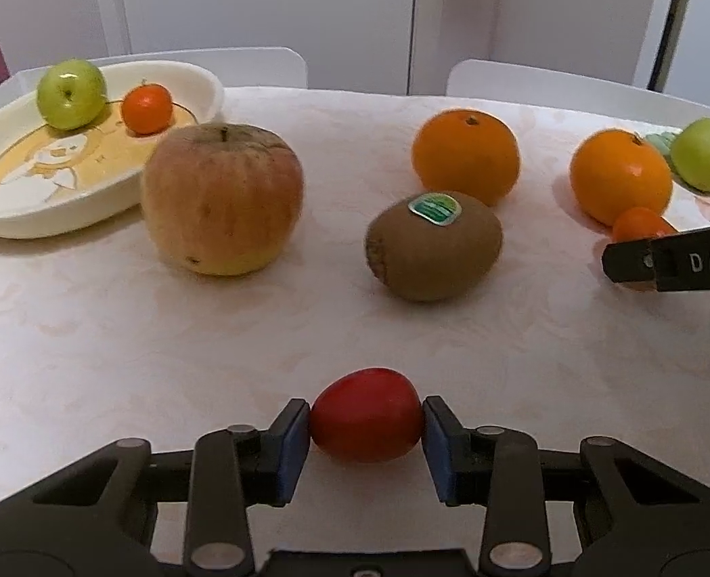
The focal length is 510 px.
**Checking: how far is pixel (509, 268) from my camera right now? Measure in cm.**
23.1 centimeters.

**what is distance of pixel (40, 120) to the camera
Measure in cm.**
32.1 centimeters.

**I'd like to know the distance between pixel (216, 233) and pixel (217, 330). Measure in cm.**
4.1 centimeters.

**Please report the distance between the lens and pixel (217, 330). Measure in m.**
0.202 meters.

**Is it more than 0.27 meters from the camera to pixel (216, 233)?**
No.

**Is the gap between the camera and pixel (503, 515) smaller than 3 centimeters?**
No.

